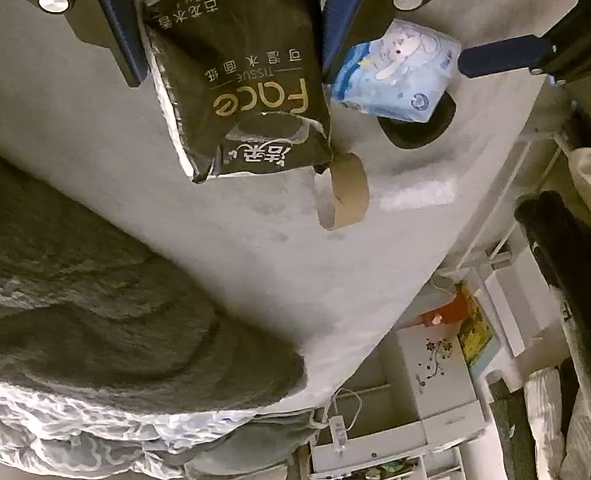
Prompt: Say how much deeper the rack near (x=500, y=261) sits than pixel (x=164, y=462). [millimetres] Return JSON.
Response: {"result_mm": 344}

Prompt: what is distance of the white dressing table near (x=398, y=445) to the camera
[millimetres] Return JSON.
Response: {"result_mm": 1455}

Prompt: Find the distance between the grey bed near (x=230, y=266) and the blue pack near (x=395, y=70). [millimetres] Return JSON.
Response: {"result_mm": 223}

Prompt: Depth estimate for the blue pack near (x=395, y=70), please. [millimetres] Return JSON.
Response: {"result_mm": 198}

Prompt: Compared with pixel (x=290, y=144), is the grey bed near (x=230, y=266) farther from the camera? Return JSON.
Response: {"result": true}

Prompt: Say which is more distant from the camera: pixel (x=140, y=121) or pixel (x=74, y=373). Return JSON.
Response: {"result": "pixel (x=74, y=373)"}

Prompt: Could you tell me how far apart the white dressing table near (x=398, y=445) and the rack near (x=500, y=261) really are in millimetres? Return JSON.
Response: {"result_mm": 841}

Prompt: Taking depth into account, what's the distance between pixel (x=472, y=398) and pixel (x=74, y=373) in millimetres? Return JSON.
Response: {"result_mm": 1712}

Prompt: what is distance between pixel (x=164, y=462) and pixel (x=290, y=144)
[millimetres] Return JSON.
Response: {"result_mm": 1312}

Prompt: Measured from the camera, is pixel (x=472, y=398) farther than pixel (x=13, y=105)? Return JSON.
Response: {"result": true}

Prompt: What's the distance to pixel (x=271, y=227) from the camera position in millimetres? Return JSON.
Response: {"result_mm": 313}

